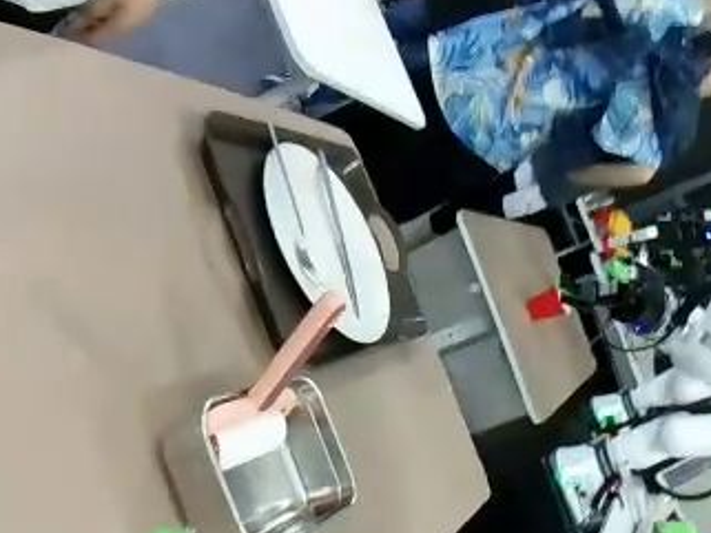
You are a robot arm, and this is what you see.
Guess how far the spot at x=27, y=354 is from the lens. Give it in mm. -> Roughly 504 mm from the viewpoint.
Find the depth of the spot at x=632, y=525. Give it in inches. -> Roughly 89 in from the viewpoint.
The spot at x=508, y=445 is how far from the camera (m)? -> The depth is 1.99 m.
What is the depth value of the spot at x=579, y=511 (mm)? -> The camera is 1942 mm from the spot at x=579, y=511.
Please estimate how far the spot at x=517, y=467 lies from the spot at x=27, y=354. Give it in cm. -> Around 163 cm, point to point.
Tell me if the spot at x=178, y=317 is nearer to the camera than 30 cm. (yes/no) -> no
